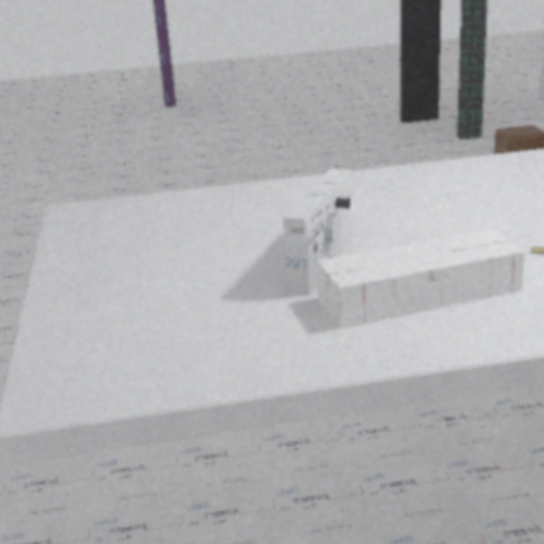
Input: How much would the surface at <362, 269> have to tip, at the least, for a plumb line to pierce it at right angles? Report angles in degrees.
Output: 0°
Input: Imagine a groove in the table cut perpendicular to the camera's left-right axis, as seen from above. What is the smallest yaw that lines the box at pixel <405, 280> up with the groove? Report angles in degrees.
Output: 75°
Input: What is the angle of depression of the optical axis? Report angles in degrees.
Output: 26°
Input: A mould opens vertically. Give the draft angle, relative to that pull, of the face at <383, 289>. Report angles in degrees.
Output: 1°
